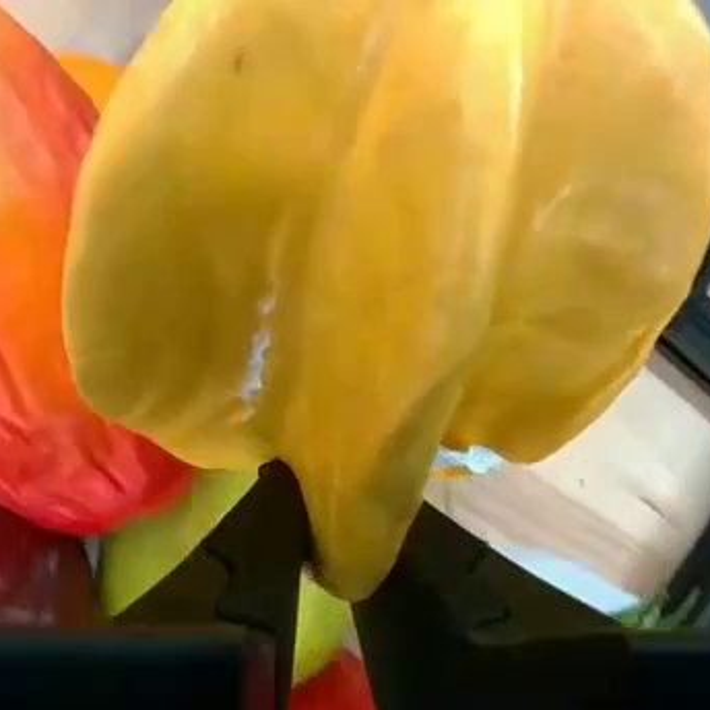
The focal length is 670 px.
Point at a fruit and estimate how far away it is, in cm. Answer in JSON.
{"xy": [397, 199], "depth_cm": 6.8}
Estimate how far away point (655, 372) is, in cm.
26.5
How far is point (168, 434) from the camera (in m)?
0.097
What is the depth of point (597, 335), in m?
0.079
